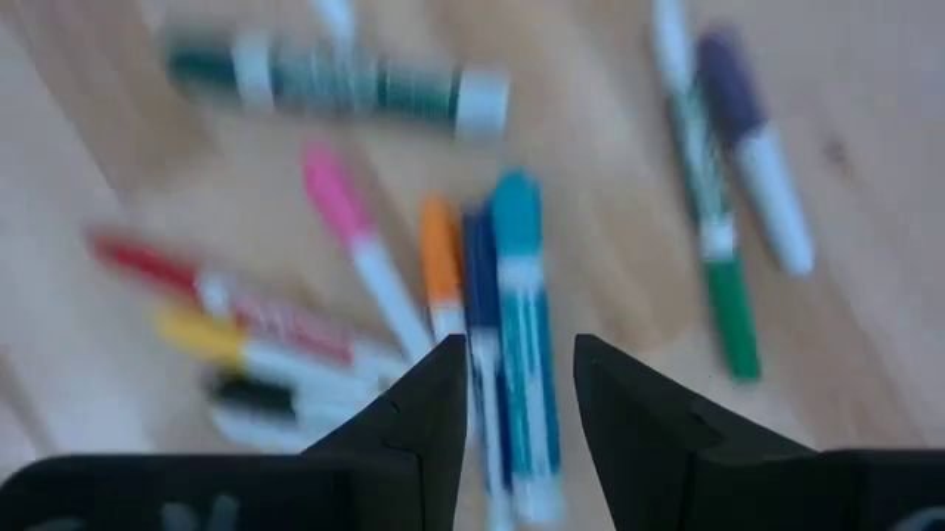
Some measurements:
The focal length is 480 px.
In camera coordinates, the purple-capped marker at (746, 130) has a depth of 0.16 m.
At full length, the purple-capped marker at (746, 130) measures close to 0.09 m.
